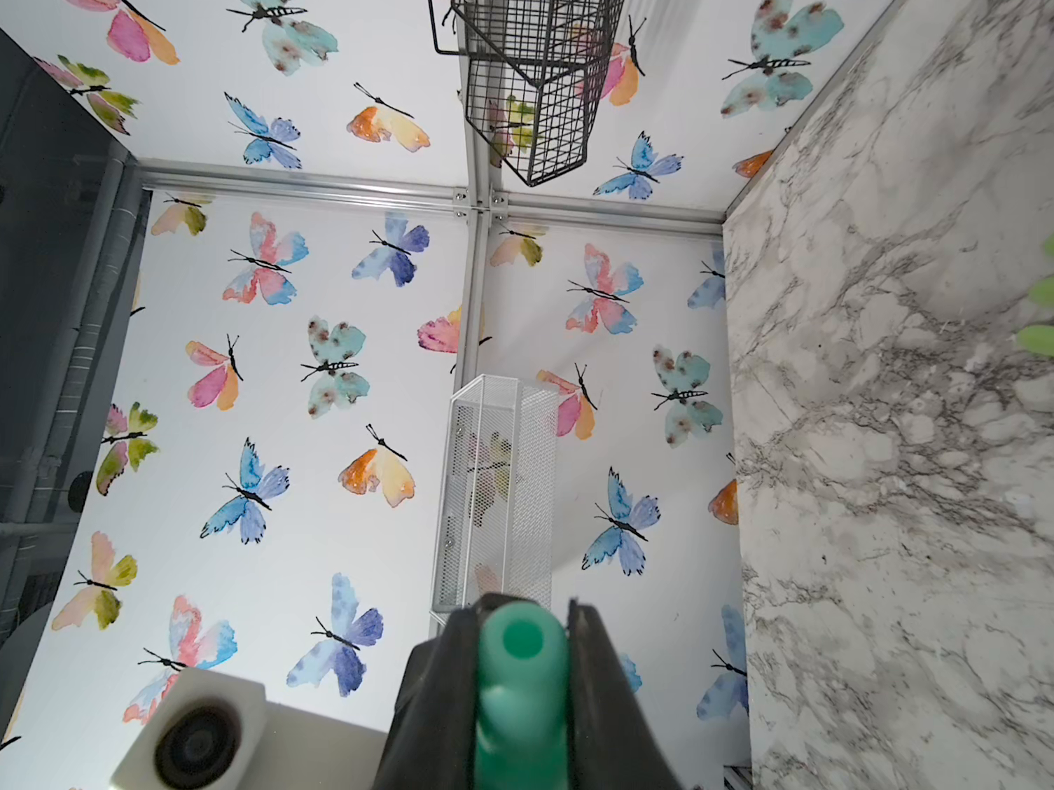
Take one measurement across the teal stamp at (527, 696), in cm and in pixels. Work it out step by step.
Real size ≈ 1.5 cm
Edge pixels: (477, 696), (568, 696)
Apparent size = 568 - 477 = 91 px
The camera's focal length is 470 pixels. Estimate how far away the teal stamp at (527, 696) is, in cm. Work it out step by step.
Distance = focal length * real size / apparent size = 470 * 1.5 / 91 = 7.7 cm
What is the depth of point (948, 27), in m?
0.365
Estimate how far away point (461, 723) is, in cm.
6.9
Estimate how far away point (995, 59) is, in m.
0.327
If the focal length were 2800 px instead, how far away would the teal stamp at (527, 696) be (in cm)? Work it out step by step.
Distance = focal length * real size / apparent size = 2800 * 1.5 / 91 = 46.2 cm
